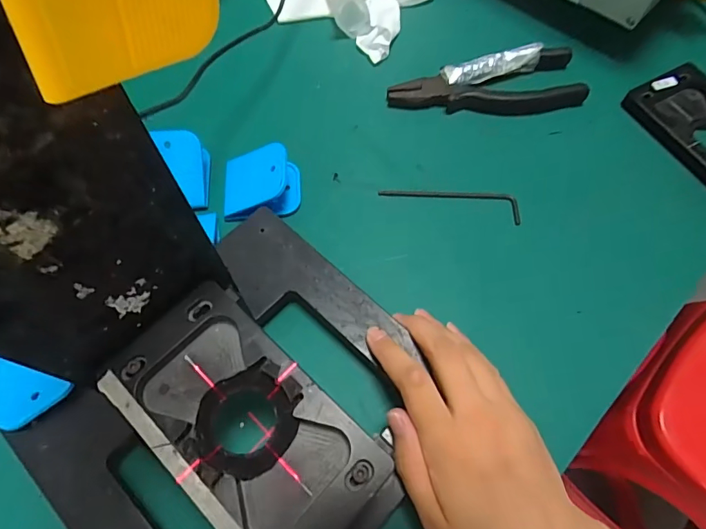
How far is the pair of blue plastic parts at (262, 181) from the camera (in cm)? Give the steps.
Edge pixels: (280, 143), (280, 216)
Real size parallel to the image plane ≈ 5.3 cm
Size in the image = 216 - 143 = 73 px
Focal length ≈ 450 px
Depth = focal length · real size / size in the image = 450 · 5.3 / 73 = 32.7 cm
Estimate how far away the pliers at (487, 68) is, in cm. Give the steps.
Edge pixels: (385, 93), (571, 58)
Real size parallel to the image plane ≈ 15.4 cm
Size in the image = √((571 - 385)² + (93 - 58)²) = 189 px
Depth = focal length · real size / size in the image = 450 · 15.4 / 189 = 36.7 cm
